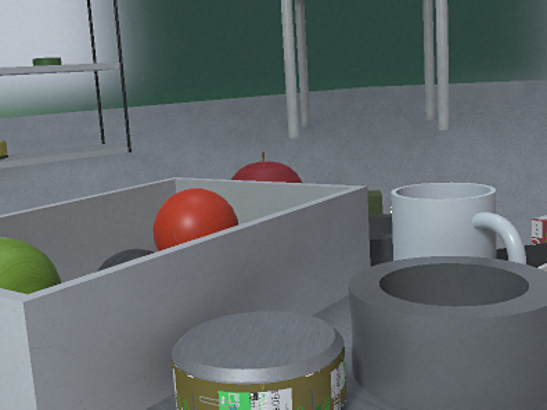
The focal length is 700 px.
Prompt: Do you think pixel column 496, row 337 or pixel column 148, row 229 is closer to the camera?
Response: pixel column 496, row 337

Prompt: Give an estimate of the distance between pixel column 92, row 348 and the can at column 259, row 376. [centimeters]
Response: 8.0

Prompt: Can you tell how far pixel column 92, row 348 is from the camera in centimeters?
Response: 32.1

